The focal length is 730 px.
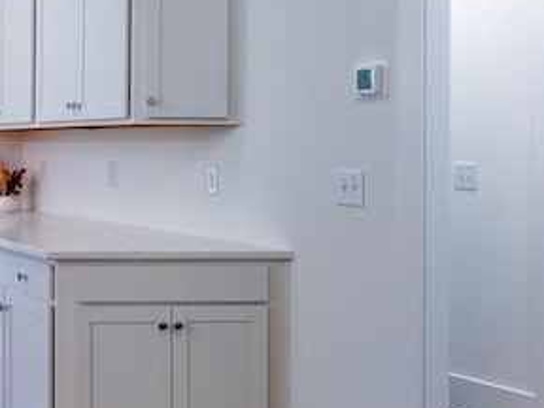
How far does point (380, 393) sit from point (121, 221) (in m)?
1.69

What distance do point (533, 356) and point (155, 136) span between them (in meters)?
1.88

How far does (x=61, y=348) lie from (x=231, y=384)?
2.00ft

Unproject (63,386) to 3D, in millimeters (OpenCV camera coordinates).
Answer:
(-711, 624, 2702)

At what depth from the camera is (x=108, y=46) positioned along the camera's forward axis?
2.97 m

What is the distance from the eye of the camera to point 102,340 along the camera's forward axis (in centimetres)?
265

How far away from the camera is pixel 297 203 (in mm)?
2553

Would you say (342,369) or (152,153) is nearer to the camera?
(342,369)

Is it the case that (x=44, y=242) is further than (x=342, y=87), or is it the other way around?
(x=44, y=242)

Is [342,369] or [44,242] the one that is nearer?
[342,369]

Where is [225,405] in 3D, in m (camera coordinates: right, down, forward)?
(-0.15, 0.68, 2.60)

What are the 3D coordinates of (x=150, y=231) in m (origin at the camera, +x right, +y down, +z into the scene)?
(-0.52, 0.11, 3.26)

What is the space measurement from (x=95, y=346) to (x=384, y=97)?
4.33 feet

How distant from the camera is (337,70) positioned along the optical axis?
2.36 m

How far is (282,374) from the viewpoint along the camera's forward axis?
2622 millimetres

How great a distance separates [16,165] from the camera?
434 centimetres

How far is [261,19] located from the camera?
2.66m

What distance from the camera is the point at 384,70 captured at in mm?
2199

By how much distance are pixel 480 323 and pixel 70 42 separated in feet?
7.13

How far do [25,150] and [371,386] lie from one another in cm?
278

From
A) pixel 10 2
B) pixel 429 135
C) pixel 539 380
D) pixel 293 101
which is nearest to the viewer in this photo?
pixel 429 135

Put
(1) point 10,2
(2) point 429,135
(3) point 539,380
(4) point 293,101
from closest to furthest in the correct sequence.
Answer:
(2) point 429,135
(4) point 293,101
(3) point 539,380
(1) point 10,2

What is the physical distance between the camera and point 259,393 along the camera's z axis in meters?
2.60
